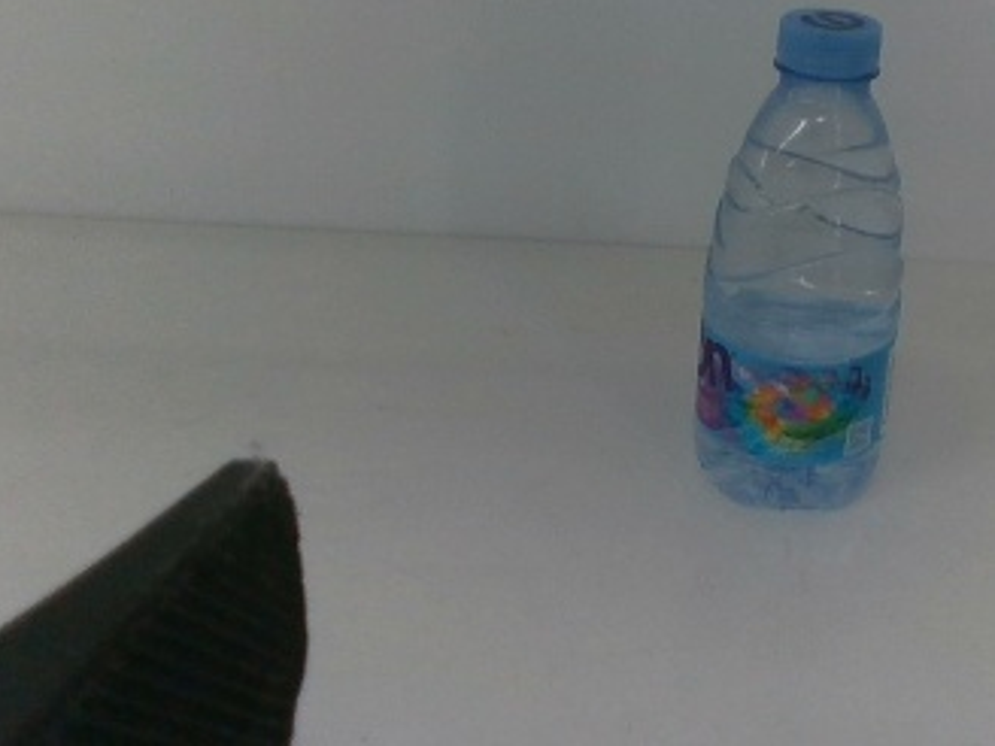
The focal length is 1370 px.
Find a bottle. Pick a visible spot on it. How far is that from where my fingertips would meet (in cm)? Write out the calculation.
Where the fingertips would meet: at (725, 564), depth ~ 11.9 cm
Bottle: at (802, 277), depth ~ 43.6 cm
Forward = object depth - fingertip depth = 43.6 - 11.9 = 31.7 cm
Right of the fingertips ~ 4.2 cm
Down from the fingertips ~ -0.7 cm
Total distance = sqrt(forward**2 + right**2 + down**2) = sqrt(31.7**2 + 4.2**2 + (-0.7)**2) = 32.0 cm
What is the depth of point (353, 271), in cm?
62.8
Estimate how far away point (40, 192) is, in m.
0.65
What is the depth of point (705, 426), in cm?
47.2
